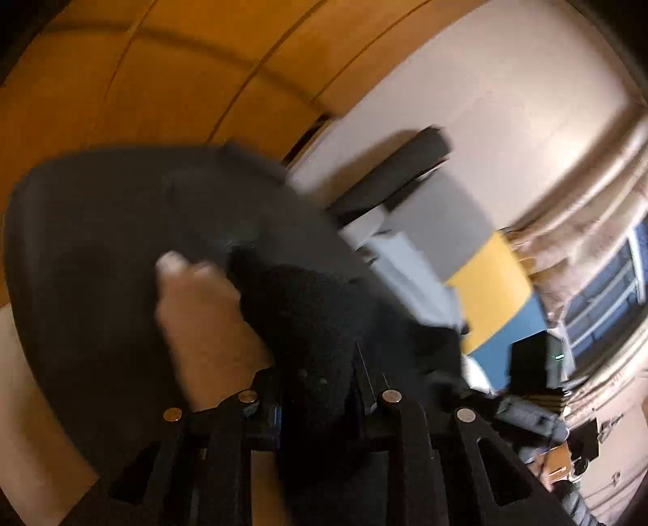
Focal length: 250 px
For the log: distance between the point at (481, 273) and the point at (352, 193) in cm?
67.3 cm
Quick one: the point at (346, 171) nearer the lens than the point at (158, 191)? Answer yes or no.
no
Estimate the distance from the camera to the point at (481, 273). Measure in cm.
91.5 cm
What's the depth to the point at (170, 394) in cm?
14.4 cm
